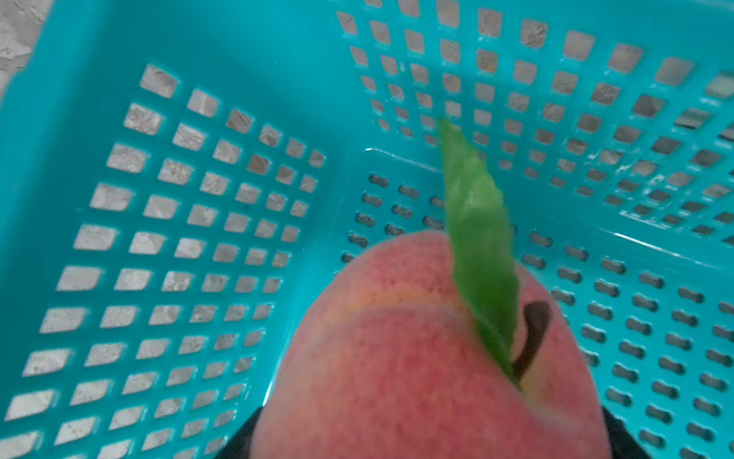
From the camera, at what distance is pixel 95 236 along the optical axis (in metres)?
0.123

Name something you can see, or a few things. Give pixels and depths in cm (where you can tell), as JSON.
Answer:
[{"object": "pink peach", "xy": [428, 423]}, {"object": "basket", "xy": [169, 9], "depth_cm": 10.9}]

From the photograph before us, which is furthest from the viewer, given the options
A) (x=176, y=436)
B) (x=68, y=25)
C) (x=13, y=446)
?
(x=176, y=436)

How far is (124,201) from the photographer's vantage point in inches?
4.96

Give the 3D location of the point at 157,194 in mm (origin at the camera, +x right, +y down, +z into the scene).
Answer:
(-59, -10, 127)

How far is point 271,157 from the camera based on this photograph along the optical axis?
0.498ft

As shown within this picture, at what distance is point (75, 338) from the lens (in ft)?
0.404

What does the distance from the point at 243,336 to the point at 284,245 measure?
0.036 metres

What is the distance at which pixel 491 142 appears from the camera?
0.443ft

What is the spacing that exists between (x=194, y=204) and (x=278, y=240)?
0.130ft

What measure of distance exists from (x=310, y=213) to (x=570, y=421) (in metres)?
0.132

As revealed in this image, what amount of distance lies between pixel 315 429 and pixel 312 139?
0.118 meters

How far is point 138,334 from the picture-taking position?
0.137 metres

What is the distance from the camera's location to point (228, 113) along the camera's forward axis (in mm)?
132

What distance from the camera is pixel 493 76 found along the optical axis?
0.340 feet

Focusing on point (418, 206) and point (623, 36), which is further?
point (418, 206)

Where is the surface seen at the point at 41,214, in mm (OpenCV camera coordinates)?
(-76, -4, 109)

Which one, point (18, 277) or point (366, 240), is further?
point (366, 240)
